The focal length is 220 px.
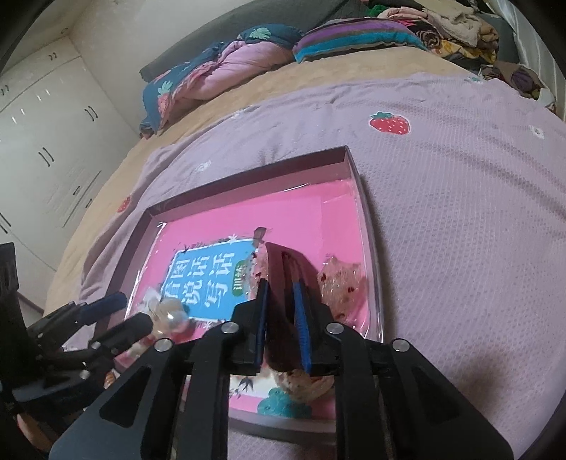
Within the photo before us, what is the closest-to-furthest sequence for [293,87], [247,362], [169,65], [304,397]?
[247,362] → [304,397] → [293,87] → [169,65]

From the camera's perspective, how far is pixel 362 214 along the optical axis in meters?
0.161

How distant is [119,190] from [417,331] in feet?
3.205

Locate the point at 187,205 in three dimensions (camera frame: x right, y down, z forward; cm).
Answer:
(-12.9, -3.7, 28.1)

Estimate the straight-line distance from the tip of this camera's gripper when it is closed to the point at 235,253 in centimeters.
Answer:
9.3

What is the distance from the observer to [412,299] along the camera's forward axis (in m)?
0.123

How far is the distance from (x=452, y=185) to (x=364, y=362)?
0.612ft

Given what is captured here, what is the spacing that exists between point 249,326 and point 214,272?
13.4 cm

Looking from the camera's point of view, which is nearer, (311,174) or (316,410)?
(316,410)

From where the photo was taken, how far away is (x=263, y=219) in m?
0.227

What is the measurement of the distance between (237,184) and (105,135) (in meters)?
2.712

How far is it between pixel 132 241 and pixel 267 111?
36.6 cm

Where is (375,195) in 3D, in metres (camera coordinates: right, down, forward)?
(0.088, -0.034, 0.186)

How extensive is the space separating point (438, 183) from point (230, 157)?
0.305 meters

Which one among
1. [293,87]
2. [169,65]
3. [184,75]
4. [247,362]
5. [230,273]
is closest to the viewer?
[247,362]

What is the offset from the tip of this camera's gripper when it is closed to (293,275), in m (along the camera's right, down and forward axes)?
(0.007, -0.009, 0.008)

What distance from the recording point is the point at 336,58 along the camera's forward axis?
2.144 ft

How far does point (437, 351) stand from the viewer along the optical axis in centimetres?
9.4

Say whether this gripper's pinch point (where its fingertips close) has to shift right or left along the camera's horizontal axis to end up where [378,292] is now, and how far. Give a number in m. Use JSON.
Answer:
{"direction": "right", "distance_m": 0.052}

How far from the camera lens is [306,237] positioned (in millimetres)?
192

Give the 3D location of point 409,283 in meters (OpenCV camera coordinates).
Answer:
(0.090, 0.036, 0.130)

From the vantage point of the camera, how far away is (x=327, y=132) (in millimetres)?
280

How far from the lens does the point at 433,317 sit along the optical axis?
108 mm

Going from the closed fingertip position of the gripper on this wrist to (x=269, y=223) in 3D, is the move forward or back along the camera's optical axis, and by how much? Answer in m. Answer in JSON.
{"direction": "forward", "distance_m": 0.090}

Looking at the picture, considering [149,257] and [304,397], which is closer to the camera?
[304,397]

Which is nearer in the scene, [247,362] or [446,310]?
[247,362]

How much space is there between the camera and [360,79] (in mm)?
395
